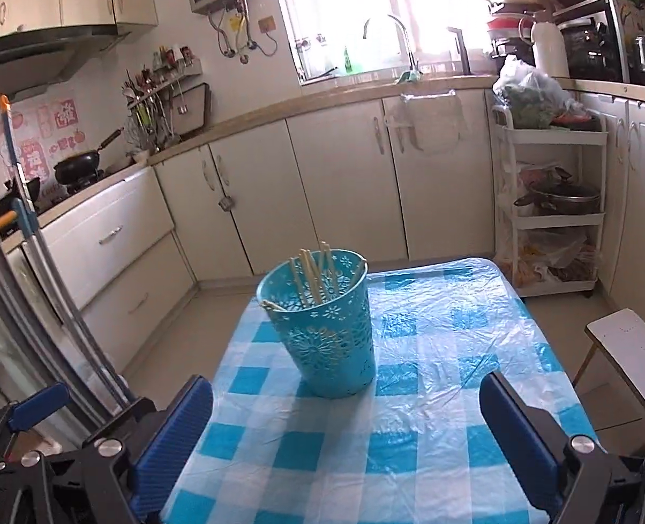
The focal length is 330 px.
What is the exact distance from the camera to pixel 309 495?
0.284m

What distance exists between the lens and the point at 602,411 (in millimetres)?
581

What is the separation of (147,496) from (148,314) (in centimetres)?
150.6

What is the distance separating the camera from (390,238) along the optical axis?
4.346ft

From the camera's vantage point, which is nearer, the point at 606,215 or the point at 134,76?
the point at 606,215

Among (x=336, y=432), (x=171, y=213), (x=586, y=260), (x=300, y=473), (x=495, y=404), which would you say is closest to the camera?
(x=495, y=404)

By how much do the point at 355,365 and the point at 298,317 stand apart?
10.6cm

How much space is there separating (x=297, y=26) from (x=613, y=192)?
1.658 m

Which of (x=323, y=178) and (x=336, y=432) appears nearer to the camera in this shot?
(x=336, y=432)

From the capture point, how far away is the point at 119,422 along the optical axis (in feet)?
0.404

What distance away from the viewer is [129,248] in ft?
4.081

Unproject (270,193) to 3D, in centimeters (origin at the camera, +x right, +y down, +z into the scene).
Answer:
(-22.0, -28.6, 135.1)

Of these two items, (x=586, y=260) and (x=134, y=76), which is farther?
(x=134, y=76)

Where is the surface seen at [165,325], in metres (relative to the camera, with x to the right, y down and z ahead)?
(-0.773, 0.297, 1.466)

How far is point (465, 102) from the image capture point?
0.981 metres

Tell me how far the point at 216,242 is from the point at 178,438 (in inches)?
60.54

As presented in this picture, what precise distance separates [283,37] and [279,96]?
1.136 ft

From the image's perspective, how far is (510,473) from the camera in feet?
0.773

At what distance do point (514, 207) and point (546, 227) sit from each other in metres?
0.130

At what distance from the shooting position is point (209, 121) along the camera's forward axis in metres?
1.734

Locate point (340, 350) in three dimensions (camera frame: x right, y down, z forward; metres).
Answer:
(0.020, 0.098, 0.360)

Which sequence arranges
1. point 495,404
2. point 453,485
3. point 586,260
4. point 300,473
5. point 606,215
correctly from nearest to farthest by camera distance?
point 495,404
point 453,485
point 300,473
point 606,215
point 586,260

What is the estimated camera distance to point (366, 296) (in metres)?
0.370
